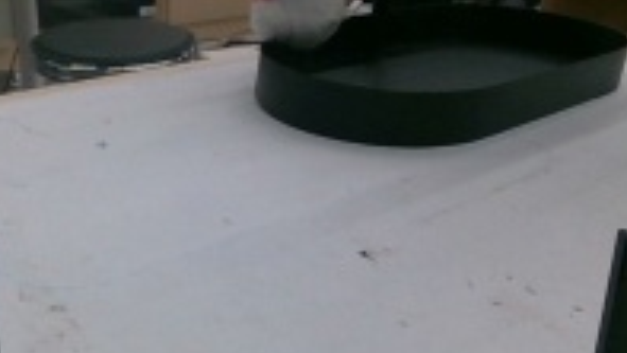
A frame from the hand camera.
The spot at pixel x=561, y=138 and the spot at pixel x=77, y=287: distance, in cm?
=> Around 28.6 cm
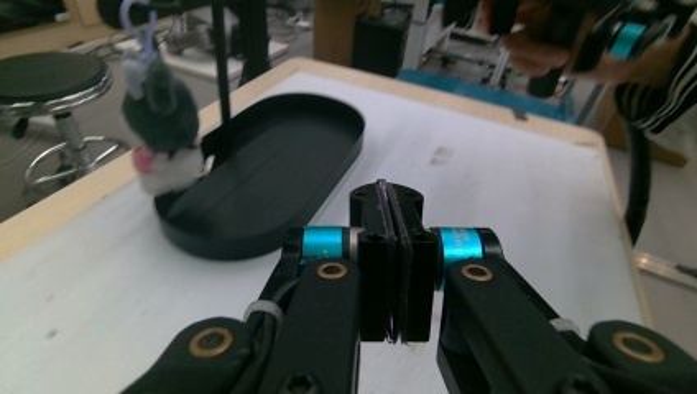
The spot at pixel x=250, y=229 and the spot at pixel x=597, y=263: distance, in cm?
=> Around 34.4 cm
